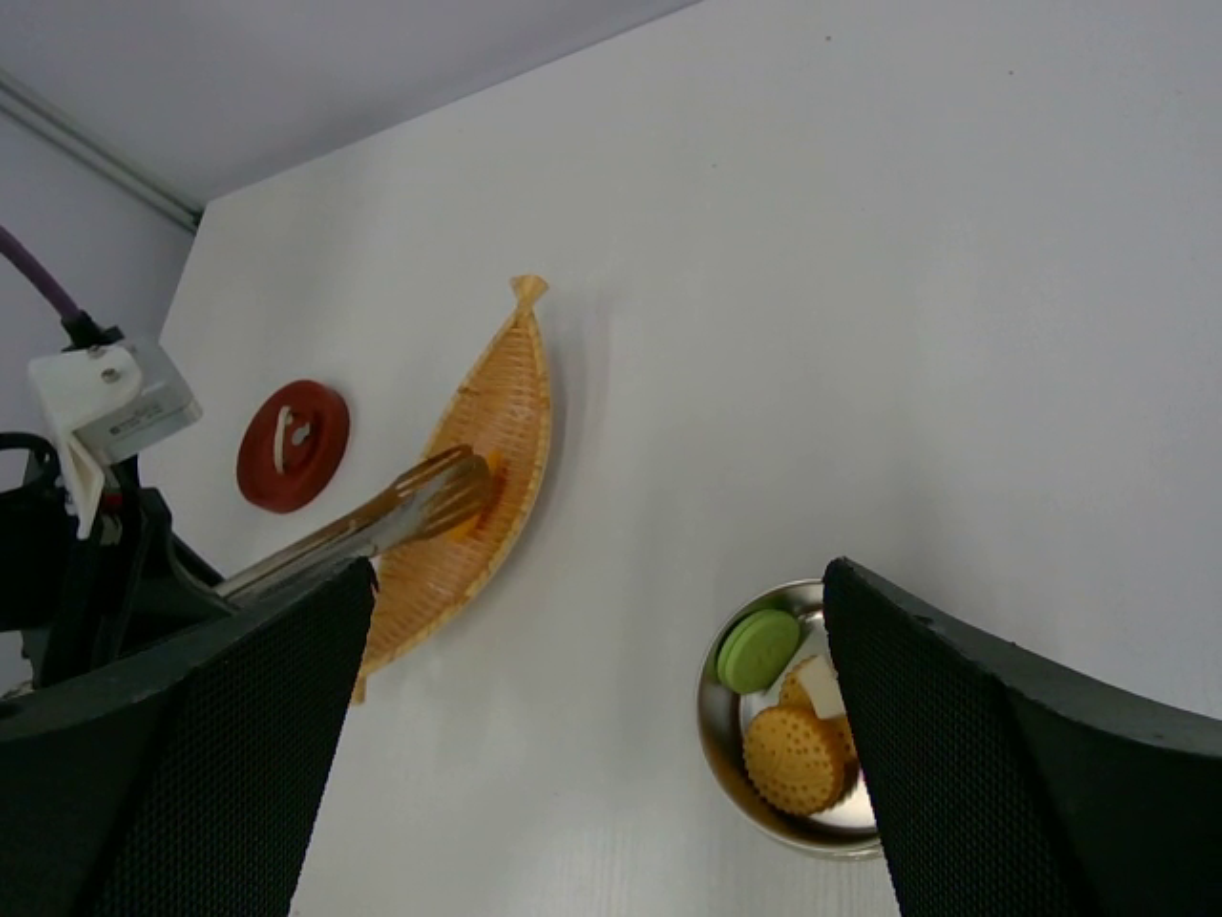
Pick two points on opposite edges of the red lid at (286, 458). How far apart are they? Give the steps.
Real size: about 10.9 cm
Edges: (263, 506), (323, 386)
Size in the image = sqrt((323 - 263)^2 + (506 - 386)^2) = 134 px
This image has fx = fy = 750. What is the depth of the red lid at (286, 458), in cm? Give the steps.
Distance from the camera = focal length * real size / size in the image = 750 * 10.9 / 134 = 61.0 cm
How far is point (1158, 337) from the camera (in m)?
0.34
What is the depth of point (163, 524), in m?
0.31
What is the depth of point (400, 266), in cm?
65.8
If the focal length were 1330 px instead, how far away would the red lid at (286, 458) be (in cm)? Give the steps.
Distance from the camera = focal length * real size / size in the image = 1330 * 10.9 / 134 = 108.2 cm
